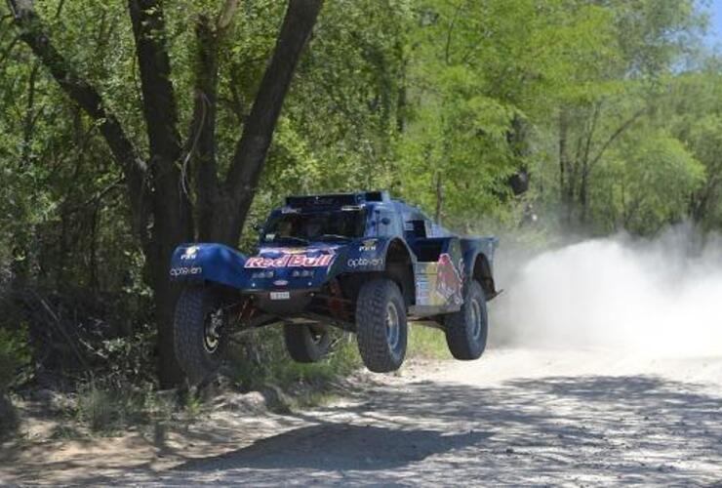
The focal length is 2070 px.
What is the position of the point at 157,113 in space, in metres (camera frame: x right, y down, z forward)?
(-2.65, -1.70, 26.98)

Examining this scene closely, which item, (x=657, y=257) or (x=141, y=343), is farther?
(x=657, y=257)

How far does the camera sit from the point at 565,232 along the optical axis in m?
77.2

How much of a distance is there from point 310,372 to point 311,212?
11961mm

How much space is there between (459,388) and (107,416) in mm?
12056

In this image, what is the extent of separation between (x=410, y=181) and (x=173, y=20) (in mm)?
18520

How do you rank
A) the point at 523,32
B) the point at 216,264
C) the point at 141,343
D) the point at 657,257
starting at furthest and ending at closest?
the point at 657,257 > the point at 523,32 > the point at 141,343 > the point at 216,264

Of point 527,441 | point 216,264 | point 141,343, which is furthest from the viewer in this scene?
point 141,343

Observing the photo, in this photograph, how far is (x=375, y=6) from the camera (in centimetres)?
3080

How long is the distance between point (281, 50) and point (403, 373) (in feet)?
52.8

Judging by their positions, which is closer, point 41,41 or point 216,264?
point 216,264

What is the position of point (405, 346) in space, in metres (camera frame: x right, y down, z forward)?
(0.45, 1.03, 20.80)

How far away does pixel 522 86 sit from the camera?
162 ft

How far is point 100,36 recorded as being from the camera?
28.8 meters

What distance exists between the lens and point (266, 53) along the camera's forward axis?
29.5 metres

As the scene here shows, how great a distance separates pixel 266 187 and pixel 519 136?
24.7 metres

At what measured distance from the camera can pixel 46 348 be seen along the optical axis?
2814 centimetres

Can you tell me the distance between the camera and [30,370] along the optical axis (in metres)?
26.5

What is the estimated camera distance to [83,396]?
83.0ft

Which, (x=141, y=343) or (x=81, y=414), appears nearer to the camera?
(x=81, y=414)

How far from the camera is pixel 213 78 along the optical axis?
2664 cm

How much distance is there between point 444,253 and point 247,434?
4525 mm

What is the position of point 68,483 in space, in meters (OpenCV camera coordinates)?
(-2.80, 2.29, 19.81)
